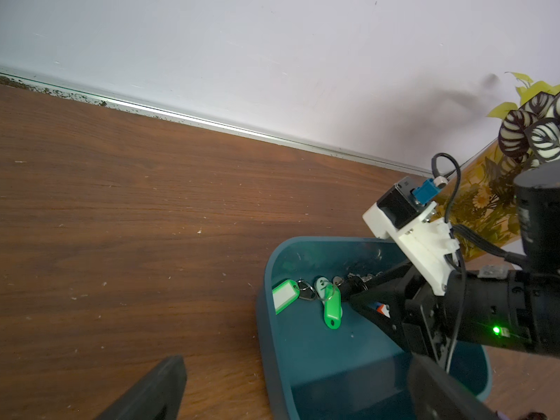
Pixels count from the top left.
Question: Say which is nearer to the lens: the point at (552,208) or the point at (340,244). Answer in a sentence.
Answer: The point at (552,208) is closer.

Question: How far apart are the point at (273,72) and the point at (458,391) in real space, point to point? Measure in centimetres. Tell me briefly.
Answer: Straight line: 38.9 cm.

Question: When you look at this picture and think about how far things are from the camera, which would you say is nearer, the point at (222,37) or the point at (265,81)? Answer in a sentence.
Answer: The point at (222,37) sits closer.

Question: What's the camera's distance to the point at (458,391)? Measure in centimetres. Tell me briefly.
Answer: 6.6 cm from the camera.

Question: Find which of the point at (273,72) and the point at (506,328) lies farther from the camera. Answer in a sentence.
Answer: The more distant is the point at (273,72).

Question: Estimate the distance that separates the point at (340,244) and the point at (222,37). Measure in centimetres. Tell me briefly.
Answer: Straight line: 28.4 cm.

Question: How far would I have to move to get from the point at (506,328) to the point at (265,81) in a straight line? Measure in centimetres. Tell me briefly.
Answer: Estimated: 38.2 cm.

